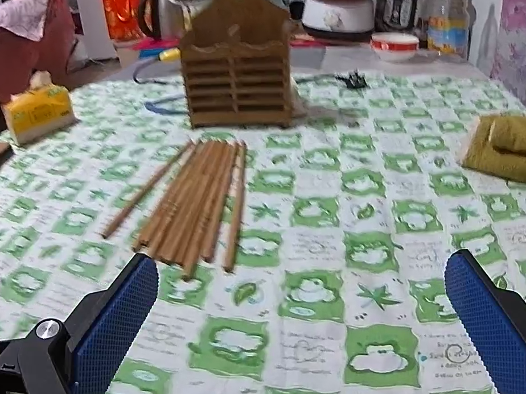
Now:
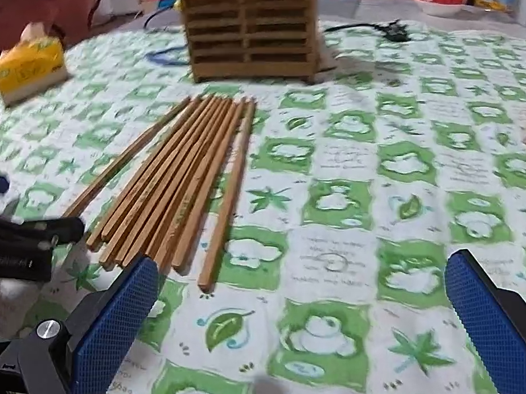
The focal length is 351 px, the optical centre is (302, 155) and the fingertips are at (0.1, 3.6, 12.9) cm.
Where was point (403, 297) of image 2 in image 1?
[364, 266]
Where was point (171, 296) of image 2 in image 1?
[204, 276]
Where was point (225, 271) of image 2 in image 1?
[240, 258]
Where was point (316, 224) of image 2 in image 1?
[301, 225]
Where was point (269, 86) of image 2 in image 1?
[254, 131]
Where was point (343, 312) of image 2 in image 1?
[324, 275]
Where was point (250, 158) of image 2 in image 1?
[248, 185]
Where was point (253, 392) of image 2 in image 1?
[269, 327]
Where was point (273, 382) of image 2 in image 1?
[282, 320]
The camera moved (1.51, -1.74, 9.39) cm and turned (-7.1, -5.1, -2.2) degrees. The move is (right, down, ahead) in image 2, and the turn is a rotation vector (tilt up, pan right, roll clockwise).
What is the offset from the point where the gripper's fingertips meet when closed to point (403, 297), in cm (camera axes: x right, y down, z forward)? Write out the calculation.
Same point in image 1: (364, 266)
Lens distortion: too large to triangulate
Depth by eye ≈ 16.0 cm
Right of the camera ≈ 5.1 cm
Down from the camera ≈ 7.1 cm
From the fingertips = (right, down, depth) − fingertips = (5.1, 7.1, 16.0) − (0.1, 3.6, 12.9) = (5.0, 3.5, 3.1) cm
Between the fingers? no
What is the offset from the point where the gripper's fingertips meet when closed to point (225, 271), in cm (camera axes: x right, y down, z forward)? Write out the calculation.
Same point in image 1: (240, 258)
Lens distortion: small
Without the rotation = (240, 258) rotated by (7.1, 5.1, 2.2) degrees = (270, 210)
Disparity in y = 210 − 271 = -61 px
Pixels from centre = 210 − 155 = 55 px
Depth = (focal length × move down − pixels from centre × move ahead) ÷ disparity = (351 × (-1.74) − 55 × 9.39) ÷ (-61) = (-610.74 − 516.45) ÷ (-61) = -1127.19 ÷ (-61) = 18.5 cm
Right of the camera ≈ -4.3 cm
Down from the camera ≈ 6.5 cm
From the fingertips = (right, down, depth) − fingertips = (-4.3, 6.5, 18.5) − (0.1, 3.6, 12.9) = (-4.4, 2.9, 5.6) cm
Between the fingers? no
